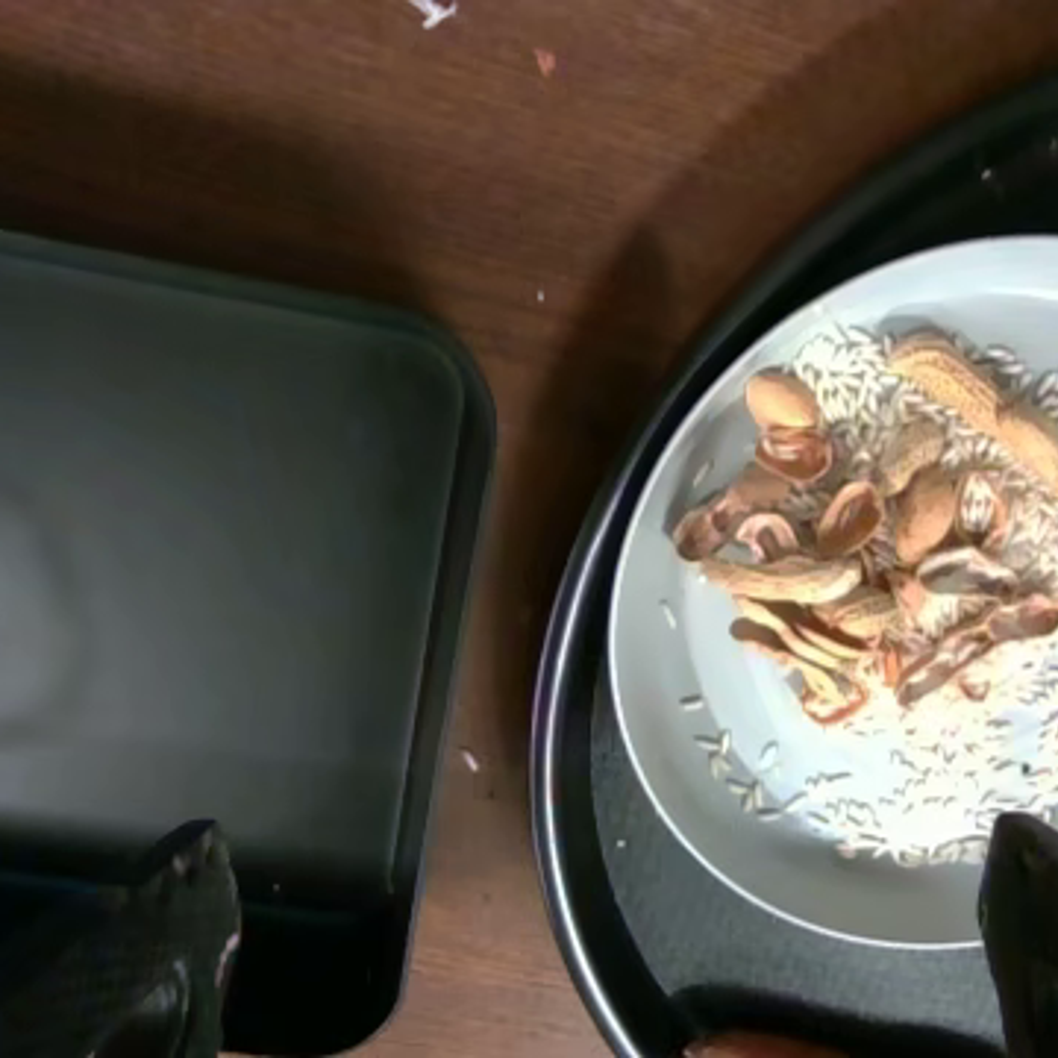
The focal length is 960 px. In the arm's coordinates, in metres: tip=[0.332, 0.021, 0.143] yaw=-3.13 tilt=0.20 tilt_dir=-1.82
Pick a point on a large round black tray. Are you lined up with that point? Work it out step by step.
Large round black tray: at (589, 768)
Going straight down, the gripper lands at: (585, 531)
Gap right in the picture ≈ 0.001 m
Gap up in the picture ≈ -0.070 m
Picture right, in the arm's axes = (cos(yaw), sin(yaw)) = (cos(-3.13), sin(-3.13)) = (-1.000, -0.012)
Picture up, in the arm's axes = (-sin(yaw), cos(yaw)) = (0.012, -1.000)
Move = gap right · picture right + gap up · picture up = 0.001 · (-1.000, -0.012) + (-0.070) · (0.012, -1.000) = (-0.002, 0.070) m
Goal = tip + move = (0.332, 0.021) + (-0.002, 0.070) = (0.330, 0.091) m
Distance to move = √((-0.002)² + 0.070²) = 0.070 m
Lined up (within 0.02 m)? 0.070 ≥ 0.02, so no
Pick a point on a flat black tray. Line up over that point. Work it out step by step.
Flat black tray: at (30, 592)
Going straight down, the gripper lands at: (585, 531)
Gap right in the picture ≈ -0.137 m
Gap up in the picture ≈ -0.019 m
Picture right, in the arm's axes = (cos(yaw), sin(yaw)) = (cos(-3.13), sin(-3.13)) = (-1.000, -0.012)
Picture up, in the arm's axes = (-sin(yaw), cos(yaw)) = (0.012, -1.000)
Move = gap right · picture right + gap up · picture up = -0.137 · (-1.000, -0.012) + (-0.019) · (0.012, -1.000) = (0.137, 0.021) m
Goal = tip + move = (0.332, 0.021) + (0.137, 0.021) = (0.469, 0.042) m
Distance to move = √(0.137² + 0.021²) = 0.139 m
Lined up before moving (within 0.02 m)? 0.139 ≥ 0.02, so no
